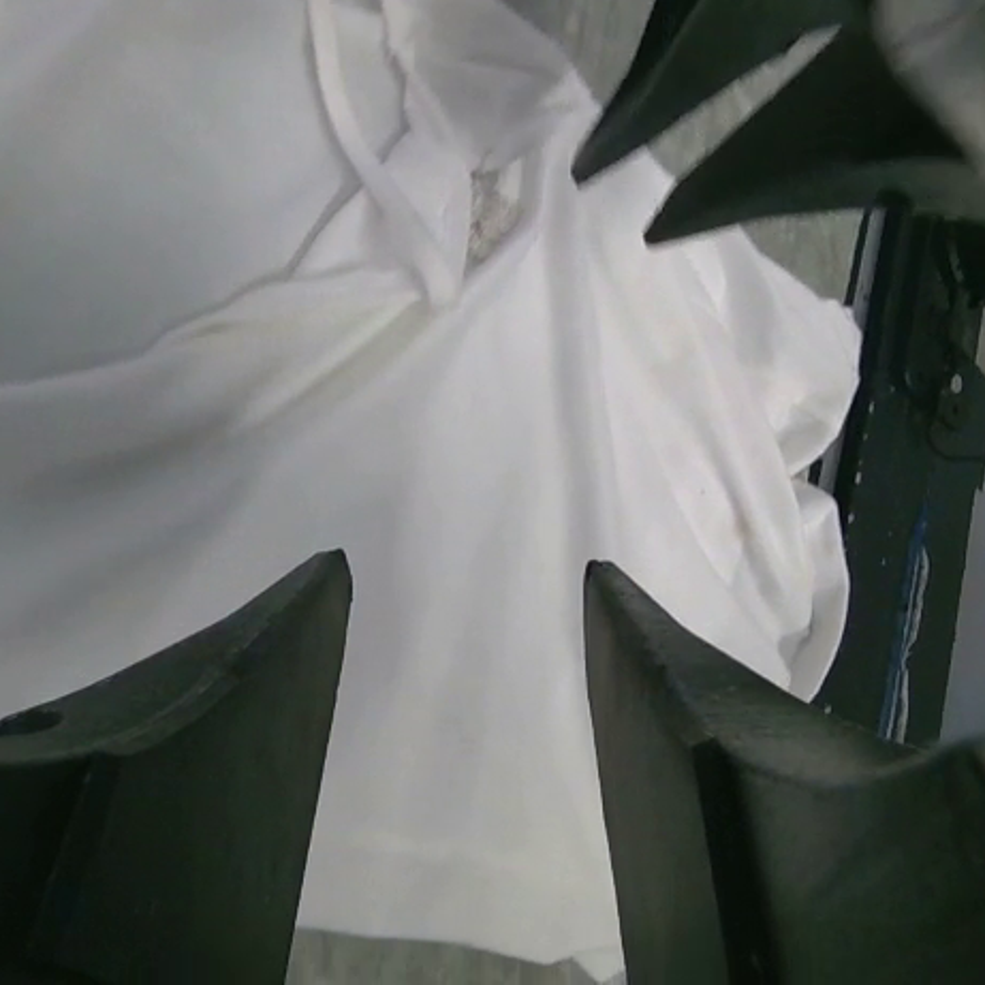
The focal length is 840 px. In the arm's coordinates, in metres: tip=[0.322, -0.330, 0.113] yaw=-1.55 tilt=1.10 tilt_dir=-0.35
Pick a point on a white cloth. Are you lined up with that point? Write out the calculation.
White cloth: at (165, 338)
Going straight down, the gripper lands at: (267, 567)
Offset right in the picture: about -0.031 m
Offset up in the picture: about 0.058 m
Picture right, in the arm's axes = (cos(yaw), sin(yaw)) = (cos(-1.55), sin(-1.55)) = (0.021, -1.000)
Picture up, in the arm's axes = (-sin(yaw), cos(yaw)) = (1.000, 0.021)
Move = offset right * picture right + offset up * picture up = -0.031 * (0.021, -1.000) + 0.058 * (1.000, 0.021) = (0.057, 0.032) m
Goal = tip + move = (0.322, -0.330) + (0.057, 0.032) = (0.379, -0.298) m
Distance to move = sqrt(0.057^2 + 0.032^2) = 0.065 m
Lined up (within 0.02 m)? 0.065 >= 0.02, so no
